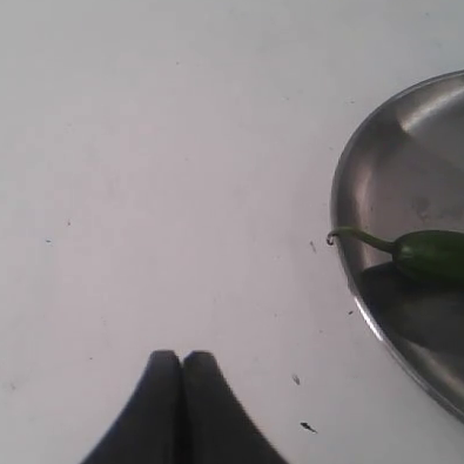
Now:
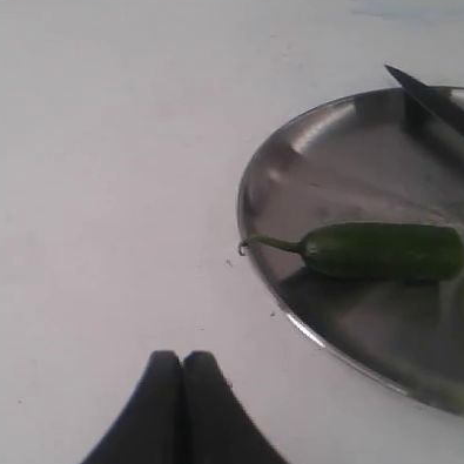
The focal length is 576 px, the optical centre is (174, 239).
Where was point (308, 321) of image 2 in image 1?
[387, 329]
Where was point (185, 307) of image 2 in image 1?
[262, 288]
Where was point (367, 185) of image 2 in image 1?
out of view
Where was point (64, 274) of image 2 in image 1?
[145, 230]
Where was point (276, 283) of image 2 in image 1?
[359, 278]
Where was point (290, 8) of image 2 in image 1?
out of view
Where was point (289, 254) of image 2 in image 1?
[380, 252]
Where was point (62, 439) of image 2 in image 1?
hidden
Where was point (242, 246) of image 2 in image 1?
[332, 235]
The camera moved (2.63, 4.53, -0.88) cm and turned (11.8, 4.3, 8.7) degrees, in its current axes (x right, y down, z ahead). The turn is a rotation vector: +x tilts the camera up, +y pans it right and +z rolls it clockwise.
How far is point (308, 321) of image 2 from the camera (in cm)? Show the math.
Match in image 1: (387, 329)
Lens distortion: small
With the camera's turn undone = (387, 329) rotated by (-11.8, -4.3, -8.7) degrees = (369, 420)
Parallax in y = 420 - 321 = 99 px
Pixels from centre = 420 - 239 = 181 px
Depth = (focal length · move down - pixels from centre · move ahead) / parallax = (576 · 4.53 - 181 · (-0.88)) / 99 = (2609.28 - (-159.28)) / 99 = 2768.56 / 99 = 28.0 cm
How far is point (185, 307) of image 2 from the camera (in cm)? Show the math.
Match in image 1: (262, 288)
Lens distortion: small
With the camera's turn undone = (262, 288) rotated by (-11.8, -4.3, -8.7) degrees = (236, 399)
Parallax in y = 399 - 307 = 92 px
Pixels from centre = 399 - 239 = 160 px
Depth = (focal length · move down - pixels from centre · move ahead) / parallax = (576 · 4.53 - 160 · (-0.88)) / 92 = (2609.28 - (-140.8)) / 92 = 2750.08 / 92 = 29.9 cm
